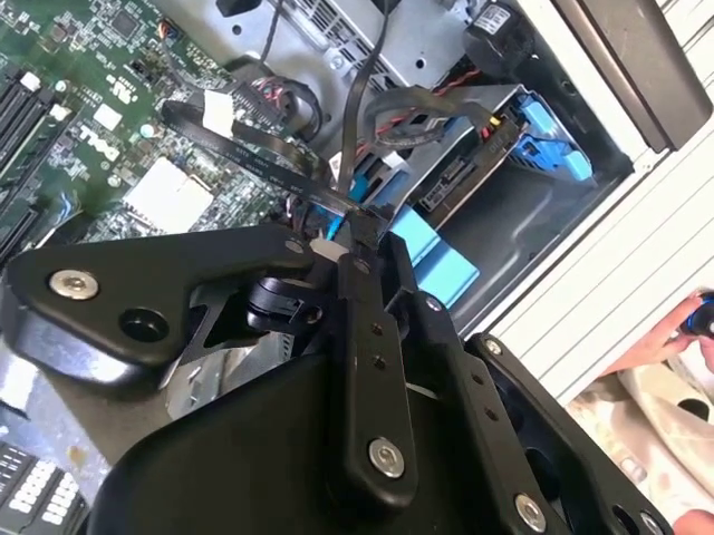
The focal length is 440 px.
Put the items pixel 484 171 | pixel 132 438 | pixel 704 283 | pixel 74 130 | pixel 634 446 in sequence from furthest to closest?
pixel 634 446, pixel 704 283, pixel 74 130, pixel 484 171, pixel 132 438

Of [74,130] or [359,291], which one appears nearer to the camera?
[359,291]

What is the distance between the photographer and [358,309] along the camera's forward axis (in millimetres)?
97

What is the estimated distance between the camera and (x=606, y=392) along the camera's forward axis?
0.622 m

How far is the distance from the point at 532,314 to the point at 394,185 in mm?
261

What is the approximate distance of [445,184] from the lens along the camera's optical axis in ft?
0.680

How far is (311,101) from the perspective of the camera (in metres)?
0.301

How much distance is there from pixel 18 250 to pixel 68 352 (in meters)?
0.300

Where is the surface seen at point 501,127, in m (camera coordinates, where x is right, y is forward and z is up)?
(0.063, 0.190, 0.060)

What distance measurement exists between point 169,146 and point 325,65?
0.121 m

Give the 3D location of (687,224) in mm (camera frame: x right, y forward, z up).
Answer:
(321, 422, 41)

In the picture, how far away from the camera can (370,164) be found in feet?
0.849

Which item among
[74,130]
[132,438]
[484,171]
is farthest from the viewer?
[74,130]

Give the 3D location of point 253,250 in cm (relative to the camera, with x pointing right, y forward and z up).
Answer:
(-2.3, 10.0, 0.4)

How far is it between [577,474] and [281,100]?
0.278 meters

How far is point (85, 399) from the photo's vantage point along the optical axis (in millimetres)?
64

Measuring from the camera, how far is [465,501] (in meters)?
0.070

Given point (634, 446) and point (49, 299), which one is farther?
point (634, 446)

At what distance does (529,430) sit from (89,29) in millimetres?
319

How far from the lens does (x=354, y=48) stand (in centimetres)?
25.9

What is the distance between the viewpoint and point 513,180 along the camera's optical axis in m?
0.282

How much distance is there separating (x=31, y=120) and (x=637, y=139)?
0.330 meters
